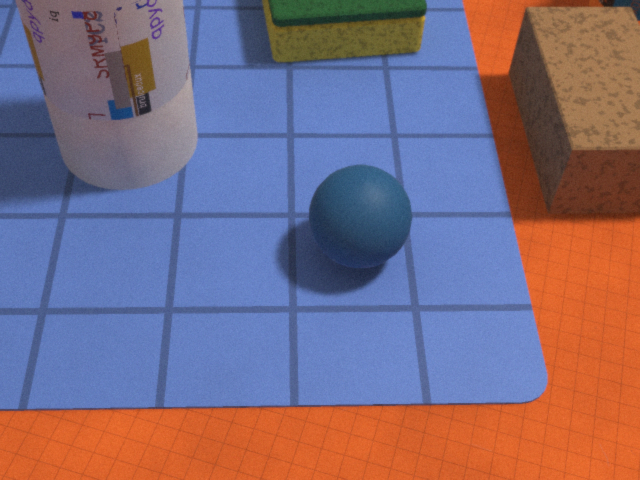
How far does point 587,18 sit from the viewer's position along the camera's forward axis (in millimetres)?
377

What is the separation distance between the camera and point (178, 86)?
0.332 m

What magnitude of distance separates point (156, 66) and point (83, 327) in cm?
10.1

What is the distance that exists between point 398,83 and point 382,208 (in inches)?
4.63

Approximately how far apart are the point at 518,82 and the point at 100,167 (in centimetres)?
19.5

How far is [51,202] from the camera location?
34.9 cm

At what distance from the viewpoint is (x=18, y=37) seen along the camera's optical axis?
0.415 m

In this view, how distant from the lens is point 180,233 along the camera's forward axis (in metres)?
0.341

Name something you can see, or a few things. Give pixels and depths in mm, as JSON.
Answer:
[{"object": "ball", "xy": [360, 216], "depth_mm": 304}]

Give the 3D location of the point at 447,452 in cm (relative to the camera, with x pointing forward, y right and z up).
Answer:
(28.7, 4.4, -7.3)

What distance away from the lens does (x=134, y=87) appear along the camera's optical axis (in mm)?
314

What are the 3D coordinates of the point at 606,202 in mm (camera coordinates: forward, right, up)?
(351, 120, 16)

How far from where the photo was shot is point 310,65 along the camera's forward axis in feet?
1.341

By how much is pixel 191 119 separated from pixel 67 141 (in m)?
0.052

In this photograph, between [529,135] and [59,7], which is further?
[529,135]

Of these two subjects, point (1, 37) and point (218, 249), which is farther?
point (1, 37)

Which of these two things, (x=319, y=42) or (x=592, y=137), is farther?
(x=319, y=42)

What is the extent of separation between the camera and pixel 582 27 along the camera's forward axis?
0.372m
